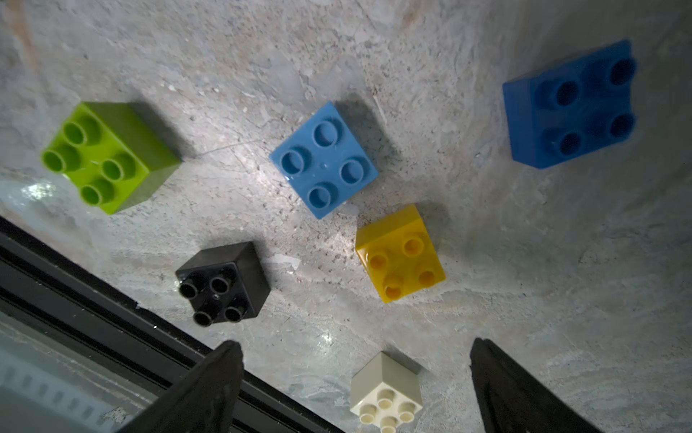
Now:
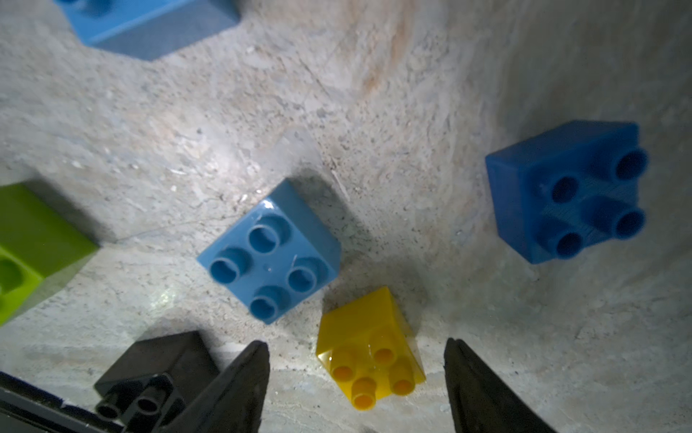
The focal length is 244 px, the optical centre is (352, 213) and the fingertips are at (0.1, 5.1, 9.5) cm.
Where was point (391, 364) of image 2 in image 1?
[418, 254]
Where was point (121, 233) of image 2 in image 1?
[199, 149]
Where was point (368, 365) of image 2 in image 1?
[396, 258]
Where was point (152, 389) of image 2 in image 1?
[221, 275]
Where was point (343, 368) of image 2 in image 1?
[378, 257]
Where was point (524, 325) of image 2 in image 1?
[533, 247]
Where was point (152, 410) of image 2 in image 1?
[222, 290]
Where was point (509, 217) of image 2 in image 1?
[521, 132]
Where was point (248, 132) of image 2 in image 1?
[308, 60]
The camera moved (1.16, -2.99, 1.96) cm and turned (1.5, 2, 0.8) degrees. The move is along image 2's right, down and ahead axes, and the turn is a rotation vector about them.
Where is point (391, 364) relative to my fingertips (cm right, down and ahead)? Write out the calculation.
Same point in image 1: (418, 254)
Lens distortion: small
With the camera's turn undone = (418, 254) rotated by (-1.5, -2, -0.8) degrees = (410, 259)
Parallax in y = 259 - 364 = -105 px
Pixels from centre = 259 - 213 = 46 px
Depth = (focal length · move down - pixels from centre · move ahead) / parallax = (244 · (-2.99) - 46 · 1.96) / (-105) = (-729.56 - 90.16) / (-105) = -819.72 / (-105) = 7.8 cm
Right of the camera ≈ 1.3 cm
Down from the camera ≈ 4.5 cm
From the fingertips = (right, down, depth) - fingertips = (1.3, 4.5, 7.8) - (0.1, 5.1, 9.5) = (1.2, -0.6, -1.7) cm
Would closing now pinch that exact spot? maybe
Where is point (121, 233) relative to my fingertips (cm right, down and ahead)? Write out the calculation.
Same point in image 1: (199, 149)
Lens distortion: small
With the camera's turn undone = (199, 149) rotated by (-1.5, -2, -0.8) degrees = (187, 157)
Parallax in y = 157 - 233 = -76 px
Pixels from centre = 157 - 213 = -56 px
Depth = (focal length · move down - pixels from centre · move ahead) / parallax = (244 · (-2.99) - (-56) · 1.96) / (-76) = (-729.56 - (-109.76)) / (-76) = -619.8 / (-76) = 8.2 cm
Right of the camera = (x - centre x) · depth / focal length = (121 - 352) · 8.2 / 244 = -7.8 cm
Down from the camera = (y - centre y) · depth / focal length = (233 - 213) · 8.2 / 244 = 0.7 cm
From the fingertips = (right, down, depth) - fingertips = (-7.8, 0.7, 8.2) - (0.1, 5.1, 9.5) = (-7.9, -4.4, -1.3) cm
Would closing now pinch that exact spot? no
